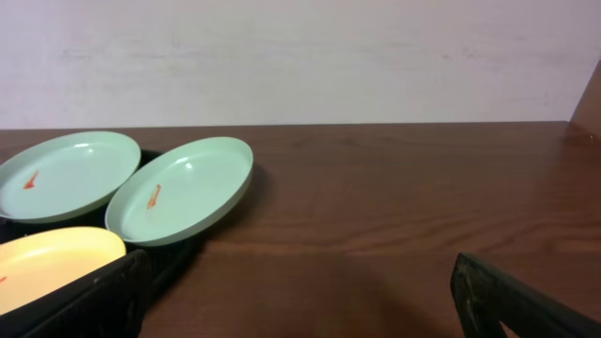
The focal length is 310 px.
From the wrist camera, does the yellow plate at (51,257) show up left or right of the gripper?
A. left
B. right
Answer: A
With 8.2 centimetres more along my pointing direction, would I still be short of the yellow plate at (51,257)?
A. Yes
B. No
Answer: A
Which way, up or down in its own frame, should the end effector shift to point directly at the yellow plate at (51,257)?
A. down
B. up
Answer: A
